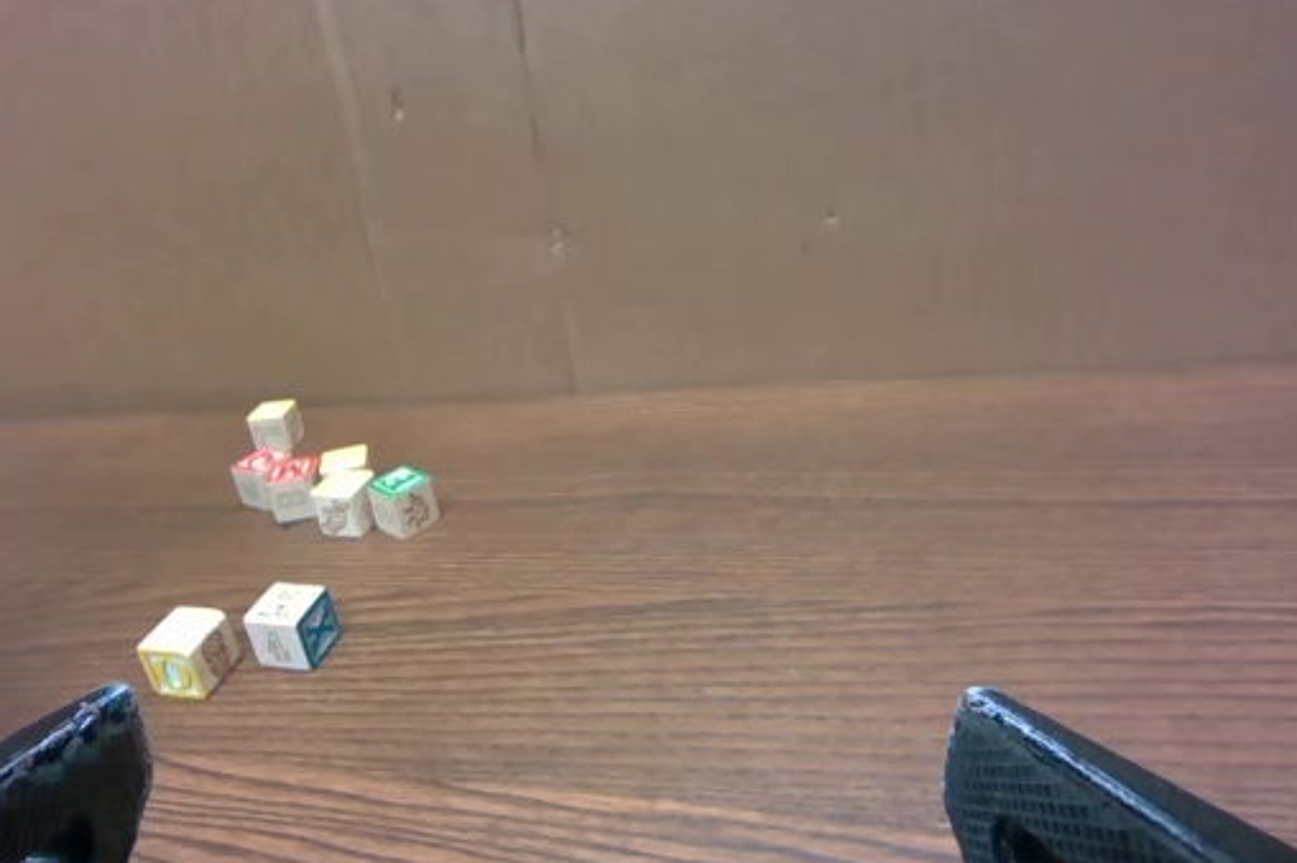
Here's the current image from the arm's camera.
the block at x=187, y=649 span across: 2 inches
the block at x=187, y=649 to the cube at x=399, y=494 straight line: 6 inches
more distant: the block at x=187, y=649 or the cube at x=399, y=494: the cube
